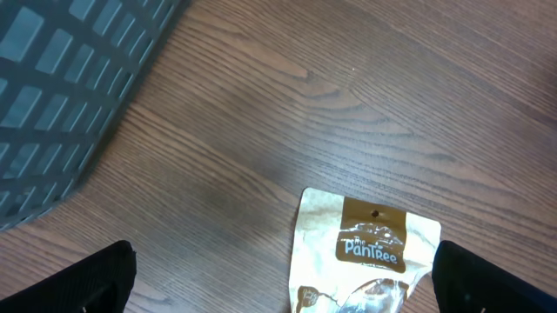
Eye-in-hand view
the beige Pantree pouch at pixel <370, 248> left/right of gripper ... right
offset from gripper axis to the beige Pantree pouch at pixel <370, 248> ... 0.091 metres to the right / 0.133 metres down
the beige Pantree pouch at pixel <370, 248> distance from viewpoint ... 0.280 metres
